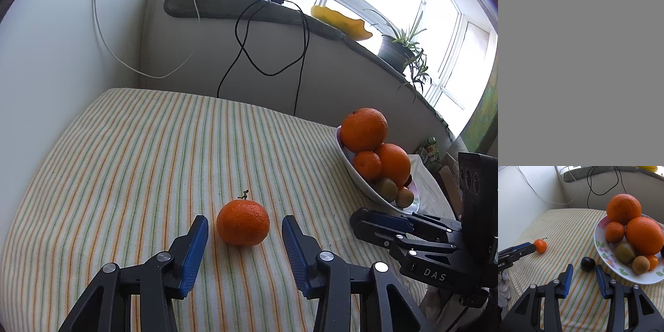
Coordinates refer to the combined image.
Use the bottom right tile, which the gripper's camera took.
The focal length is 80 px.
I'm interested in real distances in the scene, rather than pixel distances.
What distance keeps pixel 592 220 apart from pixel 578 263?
0.136 m

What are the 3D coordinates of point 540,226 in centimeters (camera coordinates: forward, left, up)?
(28.0, 16.4, 8.8)

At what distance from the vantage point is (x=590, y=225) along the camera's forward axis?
0.207 m

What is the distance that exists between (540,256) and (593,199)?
0.410 meters

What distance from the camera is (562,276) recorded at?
84 mm

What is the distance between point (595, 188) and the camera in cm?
32.8

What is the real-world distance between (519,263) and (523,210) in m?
0.261

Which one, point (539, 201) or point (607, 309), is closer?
point (607, 309)

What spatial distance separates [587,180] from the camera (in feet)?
0.950

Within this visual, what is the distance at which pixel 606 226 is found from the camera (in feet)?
0.518

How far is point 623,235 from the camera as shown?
0.369 ft

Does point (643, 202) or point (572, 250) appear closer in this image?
point (572, 250)

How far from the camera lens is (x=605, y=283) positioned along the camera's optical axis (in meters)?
0.076

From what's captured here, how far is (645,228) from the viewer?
80mm

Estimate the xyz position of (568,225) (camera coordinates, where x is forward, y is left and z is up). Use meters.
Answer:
(0.230, 0.039, 0.071)

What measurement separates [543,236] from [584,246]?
0.490 ft

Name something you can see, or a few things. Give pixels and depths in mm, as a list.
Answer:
- dark plum [587,264]: 122 mm
- flowered plate [646,279]: 71 mm
- mandarin [540,245]: 173 mm
